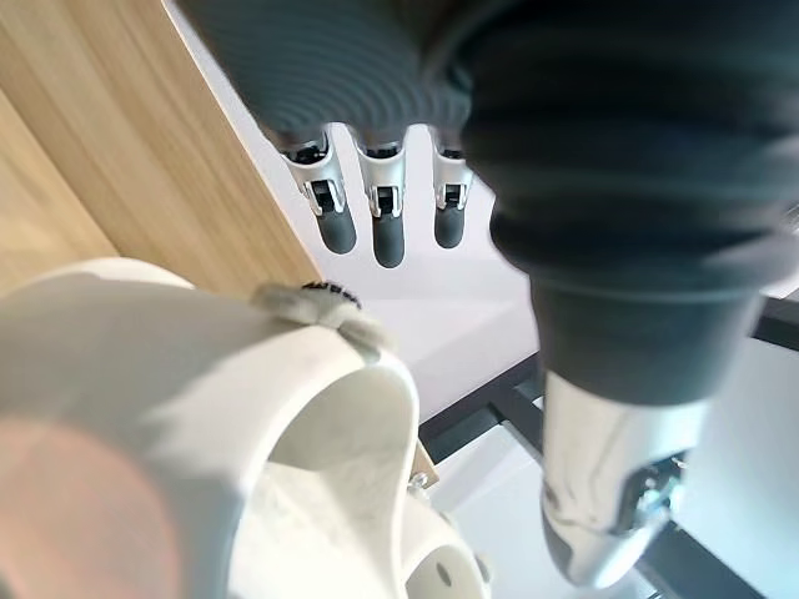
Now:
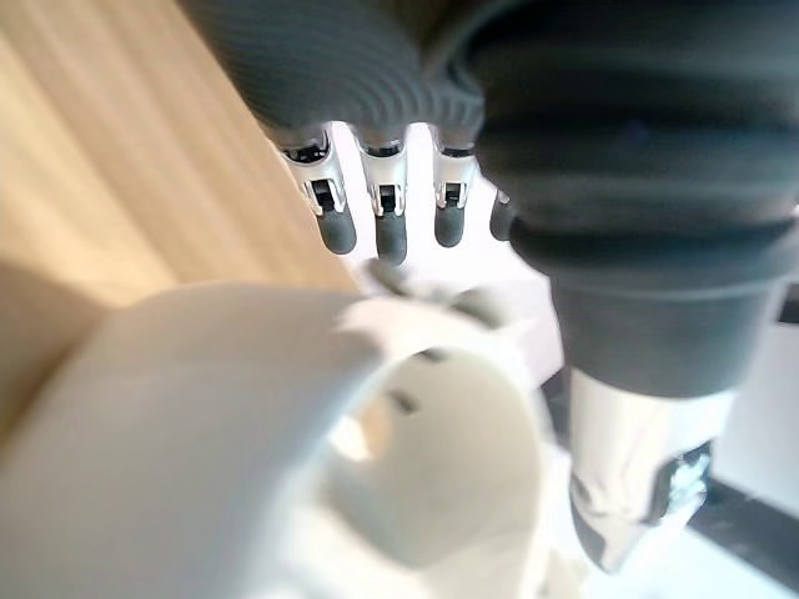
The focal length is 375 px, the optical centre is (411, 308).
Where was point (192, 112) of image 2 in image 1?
[116, 69]
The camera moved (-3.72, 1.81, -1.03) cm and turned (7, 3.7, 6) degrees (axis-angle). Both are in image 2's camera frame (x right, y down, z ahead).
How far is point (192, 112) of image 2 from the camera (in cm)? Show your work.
Same point in image 1: (116, 69)
Lens distortion: small
Without the rotation = (116, 69) rotated by (-7, -3.7, -6) degrees = (74, 150)
Shift in x = 74 - 192 = -118 px
Pixels from centre = 74 - 411 = -337 px
Depth = (focal length * move right - pixels from centre * move ahead) / shift = (375 * (-3.72) - (-337) * (-1.03)) / (-118) = (-1395 - 347.11) / (-118) = -1742.11 / (-118) = 14.8 cm
